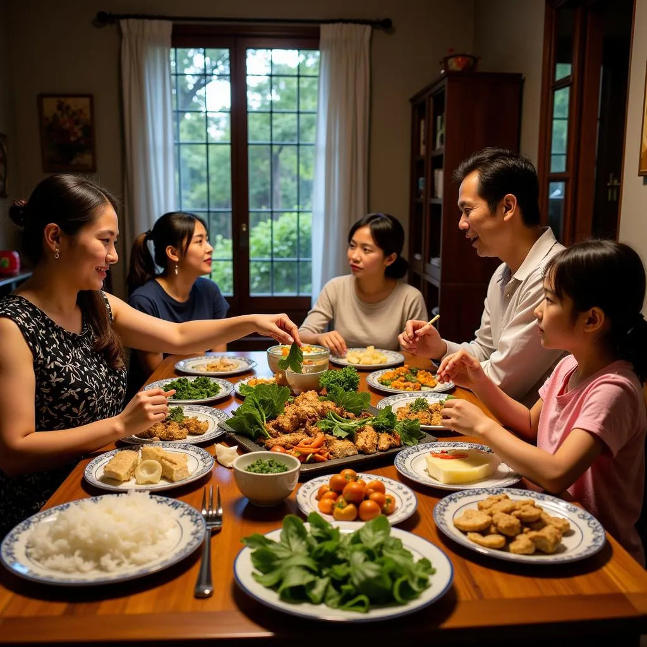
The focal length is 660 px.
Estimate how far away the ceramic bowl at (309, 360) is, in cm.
216.4
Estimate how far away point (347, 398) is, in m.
1.72
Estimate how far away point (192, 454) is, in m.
1.41
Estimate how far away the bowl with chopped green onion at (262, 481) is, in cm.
124.4
